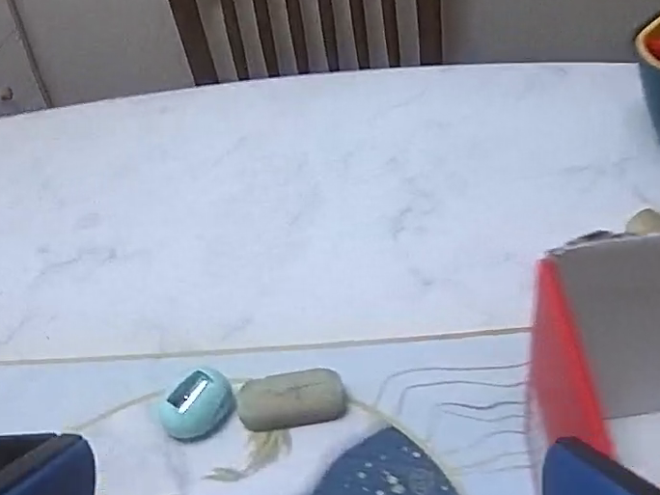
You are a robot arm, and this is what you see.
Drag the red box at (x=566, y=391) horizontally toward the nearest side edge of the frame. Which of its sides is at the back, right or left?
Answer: left
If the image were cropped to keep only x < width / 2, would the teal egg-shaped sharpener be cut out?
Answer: no
